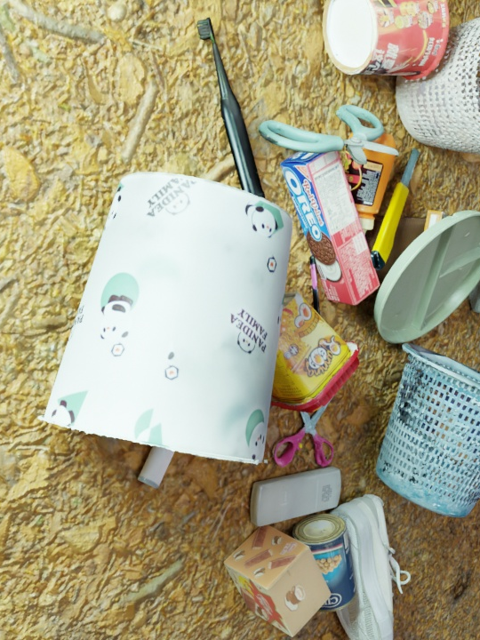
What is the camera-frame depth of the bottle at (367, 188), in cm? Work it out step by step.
Edge pixels: (345, 148), (367, 231)
Physical size across the line of sight ≈ 11.5 cm
Size in pixels = √((367 - 345)² + (231 - 148)²) = 86 px
Focal length ≈ 820 px
Distance = focal length × physical size / size in pixels = 820 × 11.5 / 86 = 109.7 cm
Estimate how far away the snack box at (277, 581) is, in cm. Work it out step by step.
Edge pixels: (242, 543), (316, 613)
Physical size across the line of sight ≈ 13.0 cm
Size in pixels = √((316 - 242)² + (613 - 543)²) = 102 px
Distance = focal length × physical size / size in pixels = 820 × 13.0 / 102 = 104.5 cm
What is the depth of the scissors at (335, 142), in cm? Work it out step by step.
Edge pixels: (261, 123), (398, 153)
Physical size across the line of sight ≈ 17.4 cm
Size in pixels = √((398 - 261)² + (153 - 123)²) = 140 px
Distance = focal length × physical size / size in pixels = 820 × 17.4 / 140 = 101.9 cm
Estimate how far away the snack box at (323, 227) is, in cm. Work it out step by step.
Edge pixels: (307, 152), (352, 305)
Physical size across the line of sight ≈ 20.6 cm
Size in pixels = √((352 - 307)² + (305 - 152)²) = 159 px
Distance = focal length × physical size / size in pixels = 820 × 20.6 / 159 = 106.2 cm
